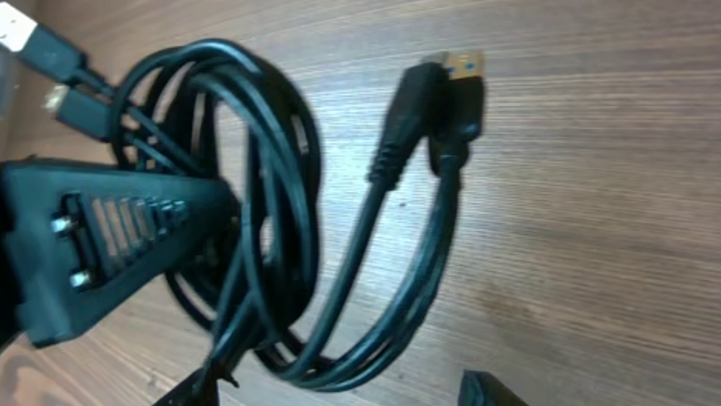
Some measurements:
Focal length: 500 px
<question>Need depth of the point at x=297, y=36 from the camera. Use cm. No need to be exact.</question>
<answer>45 cm</answer>
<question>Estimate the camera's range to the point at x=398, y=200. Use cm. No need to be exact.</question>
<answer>36 cm</answer>
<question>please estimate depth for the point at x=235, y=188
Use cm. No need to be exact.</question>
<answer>47 cm</answer>
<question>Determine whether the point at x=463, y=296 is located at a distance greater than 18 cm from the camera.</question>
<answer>yep</answer>
